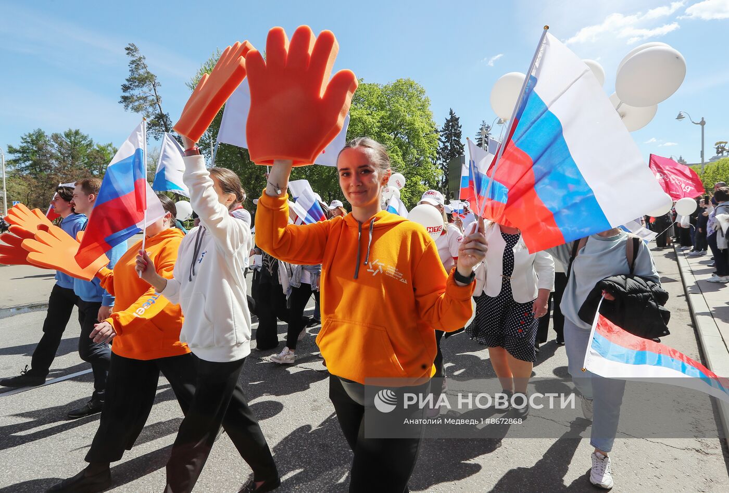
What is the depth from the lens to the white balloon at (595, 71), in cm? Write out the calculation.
Edges: (584, 58), (603, 84)
Actual size across the line of sight ≈ 36.5 cm
Size in the image = √((603 − 584)² + (84 − 58)²) = 32 px
Focal length ≈ 410 px
Distance from the camera = focal length × actual size / size in the image = 410 × 36.5 / 32 = 467.7 cm
